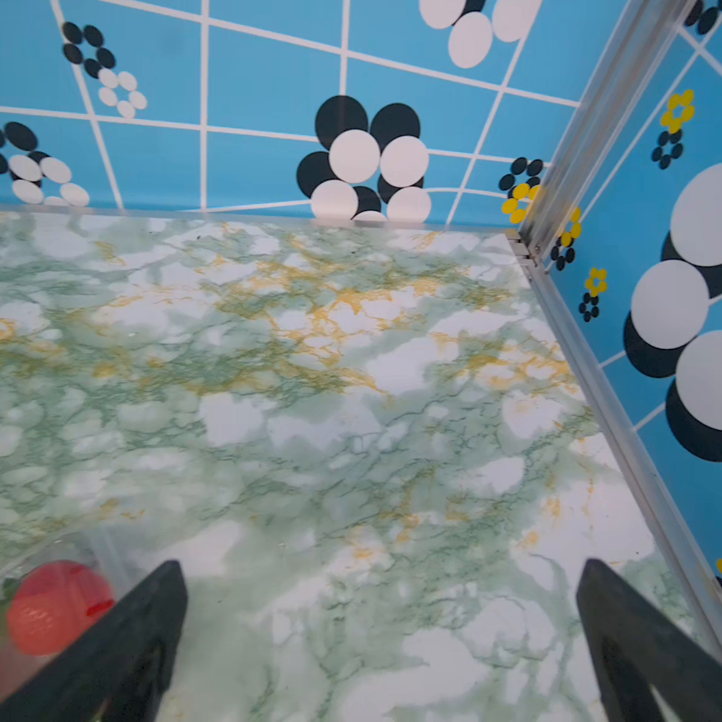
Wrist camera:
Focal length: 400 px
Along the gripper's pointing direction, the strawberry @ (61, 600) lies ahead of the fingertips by 0.059 m.
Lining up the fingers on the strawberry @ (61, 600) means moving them 0.148 m to the left and 0.095 m down.
